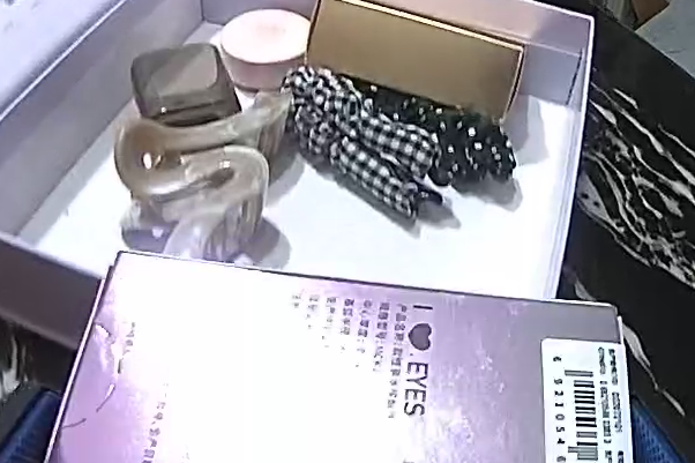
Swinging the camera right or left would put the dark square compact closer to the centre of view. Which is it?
left
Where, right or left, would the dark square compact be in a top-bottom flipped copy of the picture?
left
